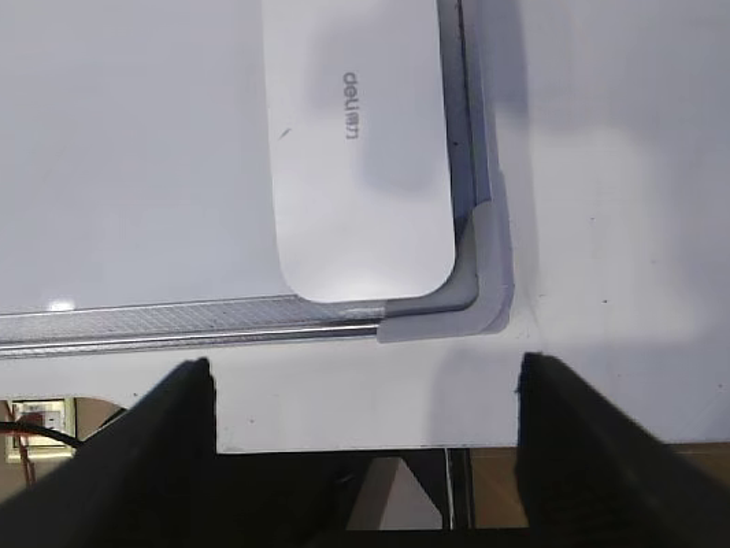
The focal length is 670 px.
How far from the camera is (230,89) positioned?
0.897 feet

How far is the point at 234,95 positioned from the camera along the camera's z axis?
273 mm

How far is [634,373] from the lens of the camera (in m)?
0.26

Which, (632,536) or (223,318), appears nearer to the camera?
(632,536)

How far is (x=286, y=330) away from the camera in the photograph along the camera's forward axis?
26.4cm

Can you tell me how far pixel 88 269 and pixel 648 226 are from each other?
0.22 meters

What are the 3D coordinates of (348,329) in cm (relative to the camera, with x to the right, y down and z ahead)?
(-0.6, 2.1, 25.7)

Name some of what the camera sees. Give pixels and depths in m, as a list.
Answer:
- eraser [358,118]: 0.230 m

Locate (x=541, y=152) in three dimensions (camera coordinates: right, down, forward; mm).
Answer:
(69, -48, 263)

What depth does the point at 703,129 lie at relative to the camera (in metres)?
0.26

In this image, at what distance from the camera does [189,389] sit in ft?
0.34

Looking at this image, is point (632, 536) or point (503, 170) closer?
point (632, 536)

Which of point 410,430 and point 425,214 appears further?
point 410,430

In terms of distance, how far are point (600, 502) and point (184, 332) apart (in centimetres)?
21.3

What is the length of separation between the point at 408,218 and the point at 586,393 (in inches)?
5.30

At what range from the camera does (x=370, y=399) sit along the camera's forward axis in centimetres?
27.1

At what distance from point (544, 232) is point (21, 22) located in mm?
236

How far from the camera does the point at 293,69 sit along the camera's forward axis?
23.4 centimetres
